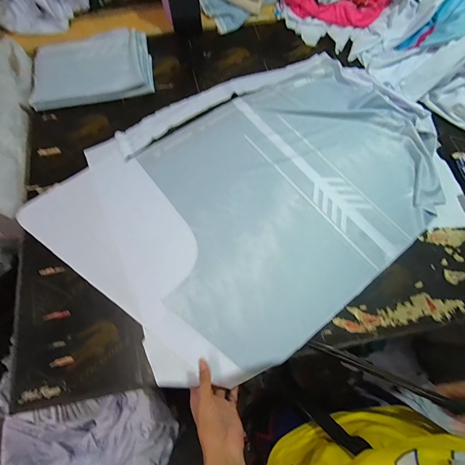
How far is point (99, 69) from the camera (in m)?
0.70
